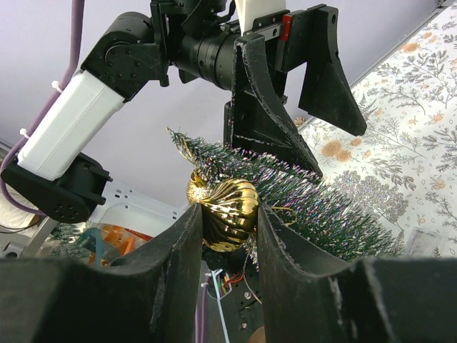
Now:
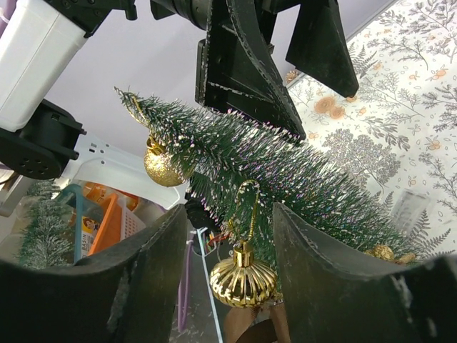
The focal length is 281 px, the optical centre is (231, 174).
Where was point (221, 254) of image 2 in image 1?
[236, 297]
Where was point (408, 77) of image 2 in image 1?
[407, 122]
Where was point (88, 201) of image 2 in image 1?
[106, 244]
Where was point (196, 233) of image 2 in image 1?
[211, 275]
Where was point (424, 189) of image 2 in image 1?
[434, 227]
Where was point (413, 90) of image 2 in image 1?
[414, 133]
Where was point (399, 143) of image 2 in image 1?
[405, 183]
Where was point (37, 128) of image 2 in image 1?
[71, 176]
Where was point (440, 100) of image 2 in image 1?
[439, 142]
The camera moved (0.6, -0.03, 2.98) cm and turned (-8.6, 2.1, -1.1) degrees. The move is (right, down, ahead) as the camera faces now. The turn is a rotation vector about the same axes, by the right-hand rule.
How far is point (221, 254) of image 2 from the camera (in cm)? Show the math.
In image 1: (236, 297)
Lens distortion: small
With the camera's turn undone = (236, 297) rotated by (8.6, -2.1, 1.1) degrees = (224, 249)
Disparity in y = 249 − 254 = -5 px, too small to triangulate
Estimated depth ≈ 58.4 cm
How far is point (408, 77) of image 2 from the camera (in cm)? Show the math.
In image 1: (407, 122)
Lens distortion: small
With the camera's turn undone = (407, 122) rotated by (8.6, -2.1, 1.1) degrees = (401, 82)
Disparity in x = 401 − 408 = -7 px, too small to triangulate
Estimated depth ≈ 50.3 cm
